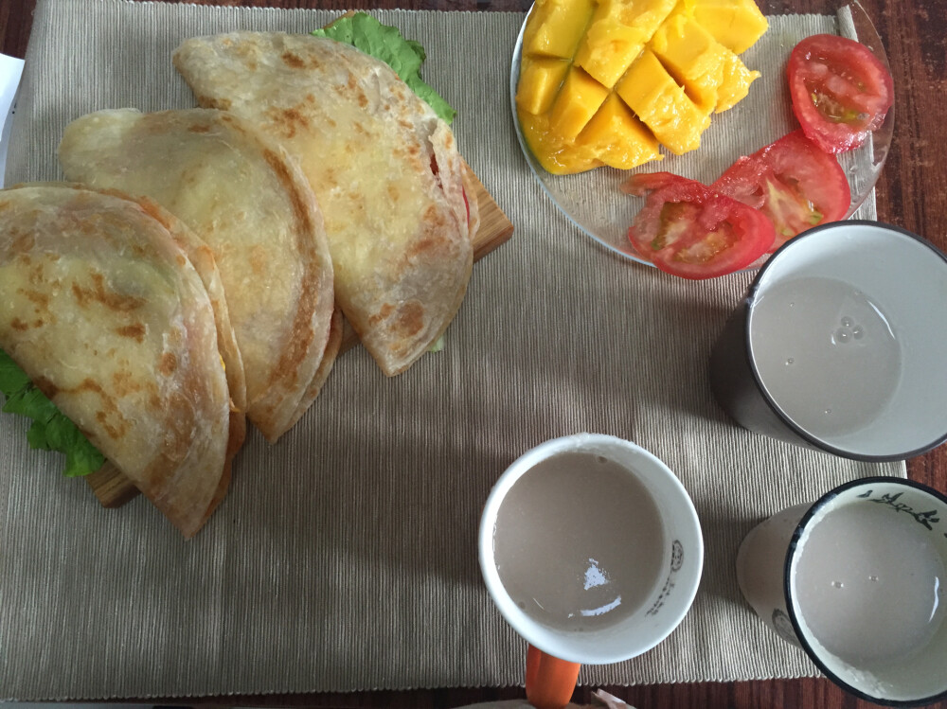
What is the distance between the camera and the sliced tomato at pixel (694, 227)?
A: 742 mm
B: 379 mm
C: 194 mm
B: 379 mm

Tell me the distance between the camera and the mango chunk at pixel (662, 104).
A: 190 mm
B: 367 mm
B: 367 mm

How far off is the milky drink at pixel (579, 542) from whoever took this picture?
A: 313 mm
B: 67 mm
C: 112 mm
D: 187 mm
A: 313 mm

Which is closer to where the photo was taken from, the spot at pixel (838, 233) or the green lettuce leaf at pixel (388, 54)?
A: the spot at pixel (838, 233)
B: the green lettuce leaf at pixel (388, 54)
A: the spot at pixel (838, 233)

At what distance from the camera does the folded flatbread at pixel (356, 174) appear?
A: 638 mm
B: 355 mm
B: 355 mm

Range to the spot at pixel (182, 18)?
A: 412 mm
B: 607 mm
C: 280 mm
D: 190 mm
A: 412 mm

